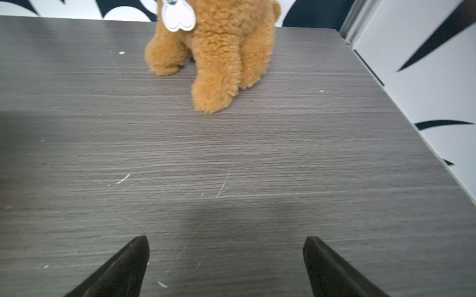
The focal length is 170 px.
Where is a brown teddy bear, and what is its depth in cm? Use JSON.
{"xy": [225, 34], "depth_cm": 17.0}
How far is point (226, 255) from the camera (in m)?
0.126
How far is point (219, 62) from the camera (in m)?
0.179
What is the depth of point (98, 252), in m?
0.123
